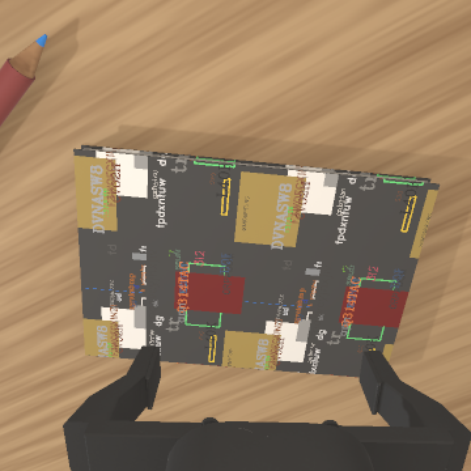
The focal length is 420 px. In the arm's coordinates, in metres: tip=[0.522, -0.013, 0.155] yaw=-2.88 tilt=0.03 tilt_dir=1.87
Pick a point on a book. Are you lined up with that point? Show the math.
Book: pixel (245, 259)
Spot straight below the gripper: (254, 269)
Error right in the picture ≈ -0.005 m
Error up in the picture ≈ 0.007 m
Picture right, in the arm's axes = (cos(yaw), sin(yaw)) = (cos(-2.88), sin(-2.88)) = (-0.966, -0.259)
Picture up, in the arm's axes = (-sin(yaw), cos(yaw)) = (0.259, -0.966)
Move = error right · picture right + error up · picture up = -0.005 · (-0.966, -0.259) + 0.007 · (0.259, -0.966) = (0.007, -0.005) m
New position = tip + move = (0.522, -0.013) + (0.007, -0.005) = (0.529, -0.018) m
Distance to move = √(0.007² + (-0.005)²) = 0.009 m
Lined up (within 0.02 m)? 0.009 < 0.02, so yes
